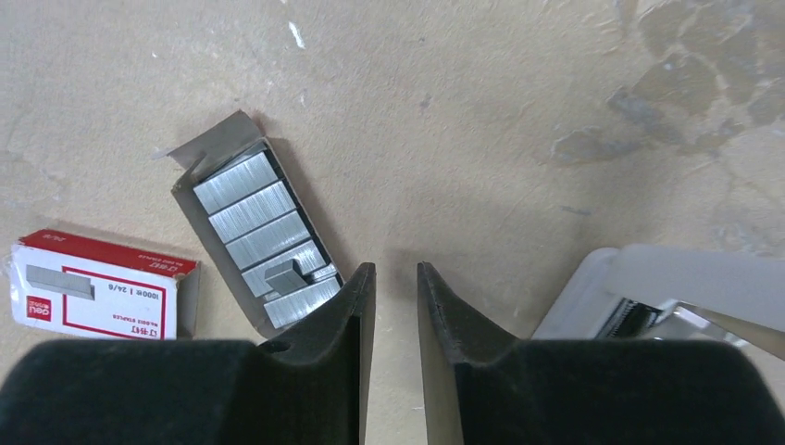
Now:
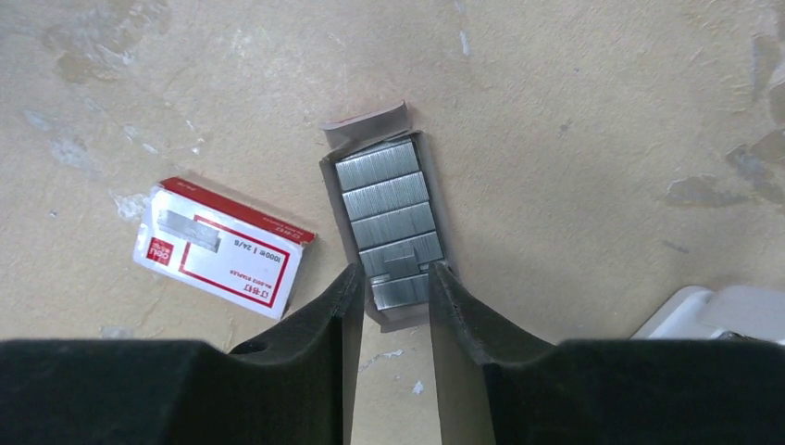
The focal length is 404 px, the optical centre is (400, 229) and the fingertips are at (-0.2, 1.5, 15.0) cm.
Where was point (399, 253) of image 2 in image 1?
[279, 269]
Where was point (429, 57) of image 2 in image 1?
[264, 57]
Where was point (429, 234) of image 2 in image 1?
[306, 243]
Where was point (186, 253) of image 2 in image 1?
[65, 306]
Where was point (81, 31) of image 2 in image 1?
out of view
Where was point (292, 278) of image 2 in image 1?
[174, 313]
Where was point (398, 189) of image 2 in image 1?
[263, 203]
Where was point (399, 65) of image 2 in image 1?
[235, 72]
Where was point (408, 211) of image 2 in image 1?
[278, 224]
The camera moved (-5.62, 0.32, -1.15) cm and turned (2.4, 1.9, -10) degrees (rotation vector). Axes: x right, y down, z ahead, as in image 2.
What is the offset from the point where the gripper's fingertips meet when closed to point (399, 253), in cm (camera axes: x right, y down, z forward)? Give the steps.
Match in image 1: (279, 269)
Lens distortion: small
Without the rotation = (279, 269) rotated by (-2.4, -1.9, 10) degrees = (257, 263)
Parallax in x = 257 - 399 = -142 px
Pixels from centre = 257 - 400 = -143 px
Depth = (focal length * move right - pixels from centre * move ahead) / parallax = (404 * (-5.62) - (-143) * (-1.15)) / (-142) = (-2270.48 - 164.45) / (-142) = -2434.93 / (-142) = 17.1 cm
Right of the camera = (x - centre x) * depth / focal length = (399 - 400) * 17.1 / 404 = 0.0 cm
Down from the camera = (y - centre y) * depth / focal length = (253 - 229) * 17.1 / 404 = 1.0 cm
From the fingertips = (right, down, depth) - fingertips = (0.0, 1.0, 17.1) - (-0.2, 1.5, 15.0) = (0.2, -0.5, 2.1) cm
Is that point where the fingertips would close? no
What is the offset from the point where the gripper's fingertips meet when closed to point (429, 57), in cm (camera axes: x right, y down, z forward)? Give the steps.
Match in image 1: (264, 57)
Lens distortion: small
Without the rotation = (264, 57) rotated by (-2.4, -1.9, 10) degrees = (282, 53)
Parallax in x = 282 - 429 = -147 px
Pixels from centre = 282 - 400 = -118 px
Depth = (focal length * move right - pixels from centre * move ahead) / parallax = (404 * (-5.62) - (-118) * (-1.15)) / (-147) = (-2270.48 - 135.7) / (-147) = -2406.18 / (-147) = 16.4 cm
Right of the camera = (x - centre x) * depth / focal length = (429 - 400) * 16.4 / 404 = 1.2 cm
Down from the camera = (y - centre y) * depth / focal length = (57 - 229) * 16.4 / 404 = -7.0 cm
From the fingertips = (right, down, depth) - fingertips = (1.2, -7.0, 16.4) - (-0.2, 1.5, 15.0) = (1.4, -8.5, 1.4) cm
Is that point where the fingertips would close? no
